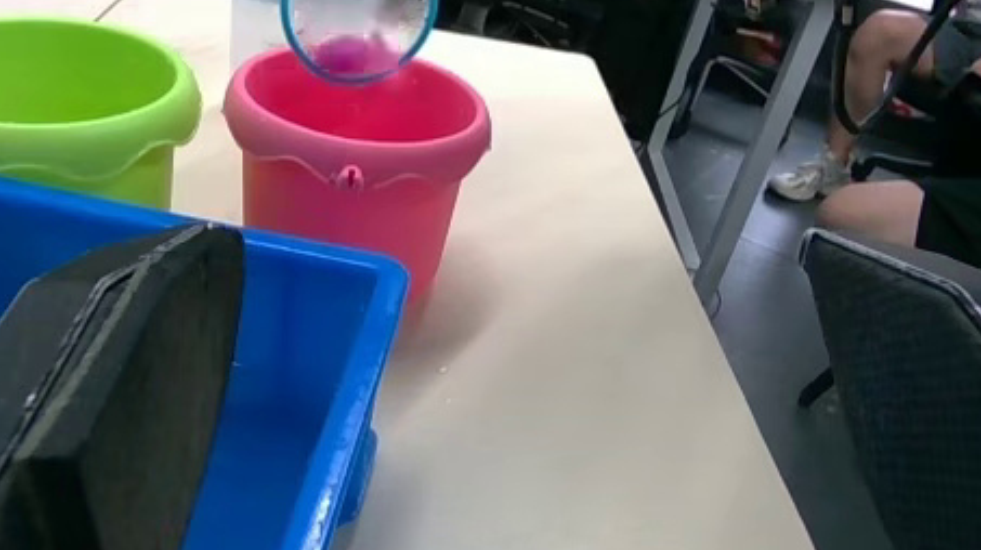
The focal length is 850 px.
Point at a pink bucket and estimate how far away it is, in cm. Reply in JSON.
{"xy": [360, 165], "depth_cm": 32.4}
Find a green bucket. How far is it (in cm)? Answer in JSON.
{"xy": [72, 105], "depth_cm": 38.3}
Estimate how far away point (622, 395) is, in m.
0.382
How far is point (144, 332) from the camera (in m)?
0.069
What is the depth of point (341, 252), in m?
0.280
